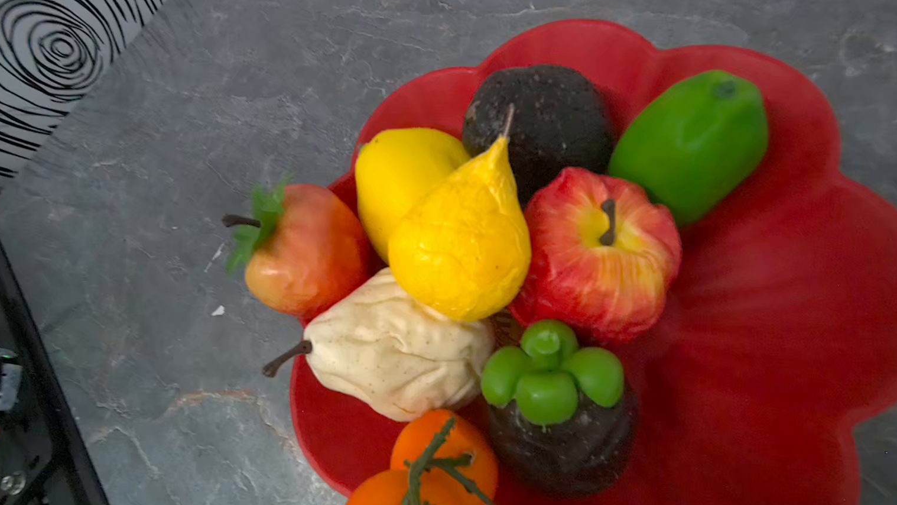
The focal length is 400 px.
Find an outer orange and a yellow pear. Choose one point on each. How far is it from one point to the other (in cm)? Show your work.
Outer orange: pixel (462, 442), depth ~ 15.3 cm
Yellow pear: pixel (458, 242), depth ~ 13.4 cm
Gap across the image ~ 6.9 cm
Depth gap = 15.3 - 13.4 = 1.9 cm
Distance = sqrt(gap across the image**2 + depth gap**2) = sqrt(6.9**2 + 1.9**2) = 7.2 cm
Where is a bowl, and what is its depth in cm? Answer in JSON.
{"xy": [793, 338], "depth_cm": 15.4}
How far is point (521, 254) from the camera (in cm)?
14.0
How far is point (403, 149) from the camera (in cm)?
18.9
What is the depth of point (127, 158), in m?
0.39
